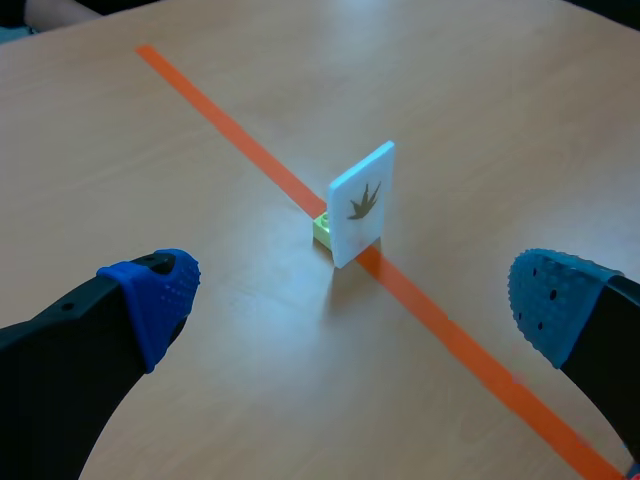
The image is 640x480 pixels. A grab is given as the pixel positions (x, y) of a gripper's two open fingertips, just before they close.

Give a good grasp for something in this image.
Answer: [[317, 230], [397, 170]]

